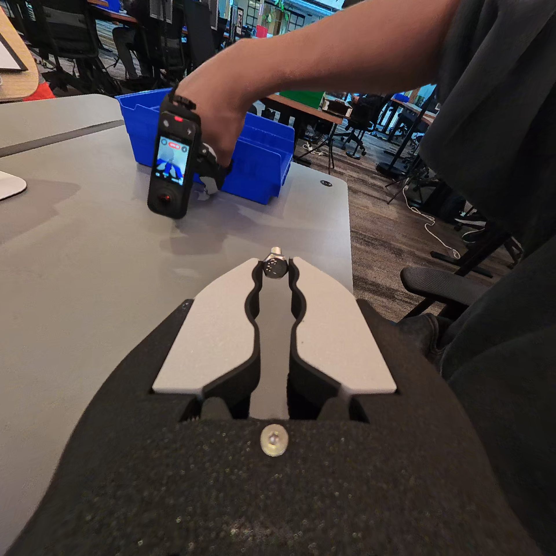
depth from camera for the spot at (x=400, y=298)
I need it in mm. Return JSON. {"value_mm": 1521}
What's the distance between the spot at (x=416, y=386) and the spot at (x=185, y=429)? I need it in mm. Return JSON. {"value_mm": 59}
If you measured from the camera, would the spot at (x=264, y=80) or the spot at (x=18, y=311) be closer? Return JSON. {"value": "spot at (x=18, y=311)"}
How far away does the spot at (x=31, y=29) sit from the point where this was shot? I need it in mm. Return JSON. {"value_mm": 1868}
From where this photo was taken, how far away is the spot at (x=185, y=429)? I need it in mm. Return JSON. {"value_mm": 51}
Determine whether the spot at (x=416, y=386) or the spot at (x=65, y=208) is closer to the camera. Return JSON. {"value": "spot at (x=416, y=386)"}
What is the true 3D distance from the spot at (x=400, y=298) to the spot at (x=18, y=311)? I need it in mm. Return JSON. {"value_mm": 1673}
